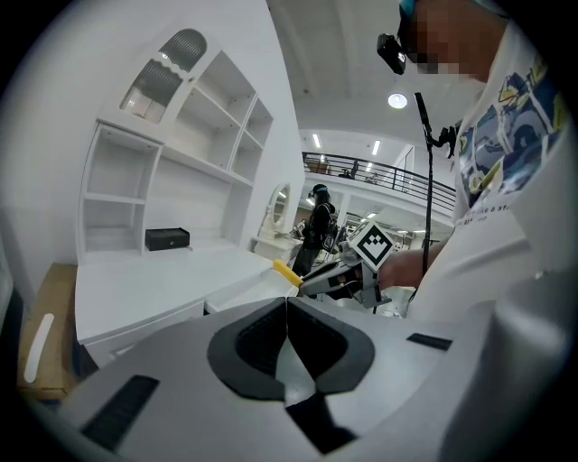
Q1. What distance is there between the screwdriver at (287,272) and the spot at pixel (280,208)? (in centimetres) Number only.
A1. 203.6

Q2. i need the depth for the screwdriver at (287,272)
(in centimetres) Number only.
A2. 26.1

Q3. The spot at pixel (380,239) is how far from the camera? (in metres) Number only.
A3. 0.208

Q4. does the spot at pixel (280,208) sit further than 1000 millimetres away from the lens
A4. Yes.

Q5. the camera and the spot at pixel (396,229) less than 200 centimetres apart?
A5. No.

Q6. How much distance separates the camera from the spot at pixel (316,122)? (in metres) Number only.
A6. 3.565

